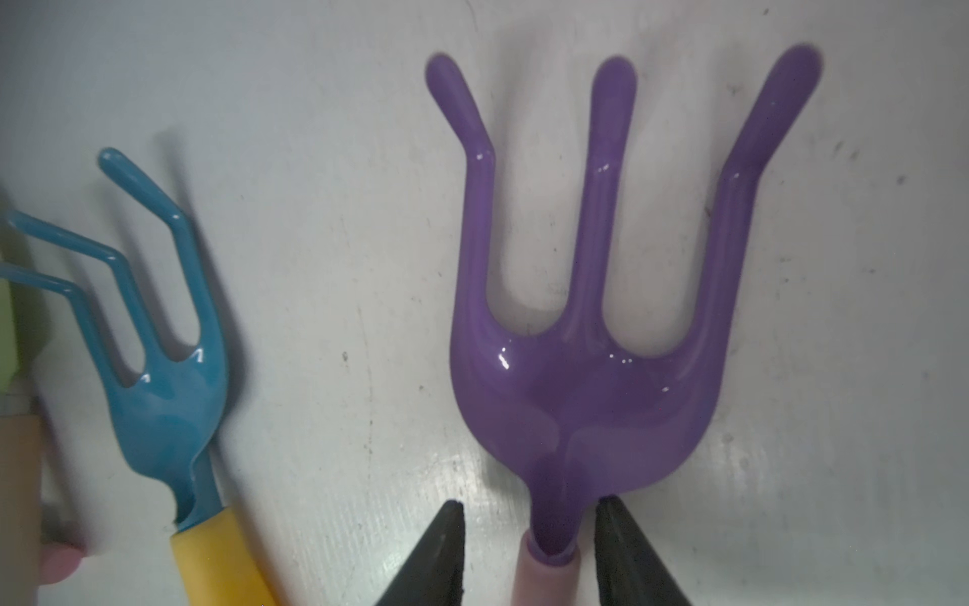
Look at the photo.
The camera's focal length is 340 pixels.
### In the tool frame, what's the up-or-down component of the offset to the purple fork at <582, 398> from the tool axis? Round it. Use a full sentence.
To line the gripper up with the purple fork at <582, 398> in its own frame, it must move 3 centimeters up.

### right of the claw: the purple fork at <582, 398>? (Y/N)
Y

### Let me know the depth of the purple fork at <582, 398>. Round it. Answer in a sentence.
The camera's distance to the purple fork at <582, 398> comes out to 8 centimeters.

